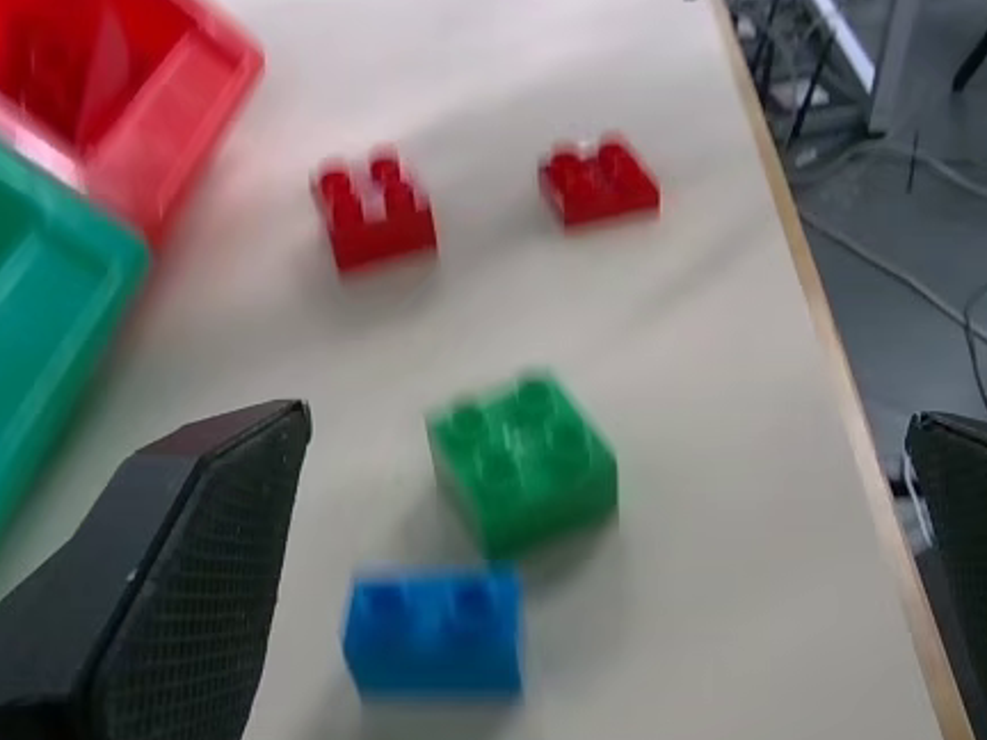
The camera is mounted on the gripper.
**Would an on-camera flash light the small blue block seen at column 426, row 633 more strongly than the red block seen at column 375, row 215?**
yes

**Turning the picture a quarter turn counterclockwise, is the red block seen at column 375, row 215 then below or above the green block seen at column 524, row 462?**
below

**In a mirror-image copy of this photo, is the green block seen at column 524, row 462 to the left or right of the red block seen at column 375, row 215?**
left

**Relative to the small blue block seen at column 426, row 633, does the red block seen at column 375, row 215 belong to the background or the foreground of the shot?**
the background

